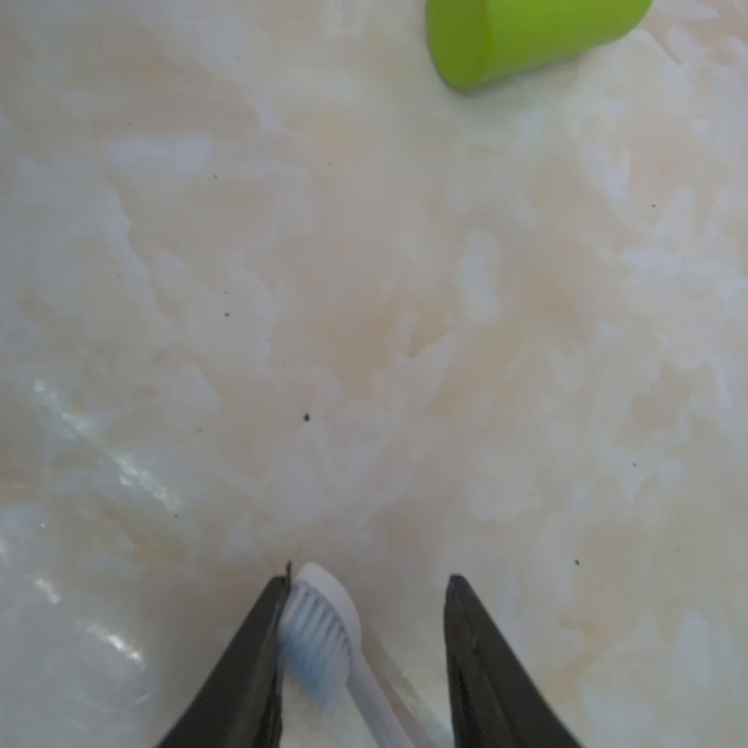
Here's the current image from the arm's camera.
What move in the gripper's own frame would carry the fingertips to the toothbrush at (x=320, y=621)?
0.4 inches to the left, then 0.1 inches down, then 0.1 inches back

